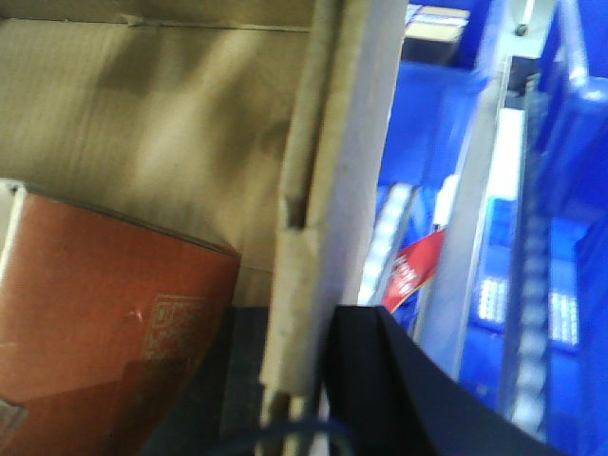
From where the picture was taken, the spot at pixel 196,73 is about eleven inches away.
Of the spot at pixel 168,57 and the spot at pixel 321,332, nearest the camera position is the spot at pixel 321,332.
The z-distance from the camera to the spot at pixel 490,145 is twenty-four inches.
Between the spot at pixel 79,330 and the spot at pixel 155,352, the one lying at greater depth is the spot at pixel 155,352.
Looking through the camera, the spot at pixel 251,137 is about eleven inches away.
The distance from the spot at pixel 490,145 to the spot at pixel 155,352 is twenty-one inches.
In the real scene, the spot at pixel 321,332 and the spot at pixel 196,73 are separated by nine inches, point to point.
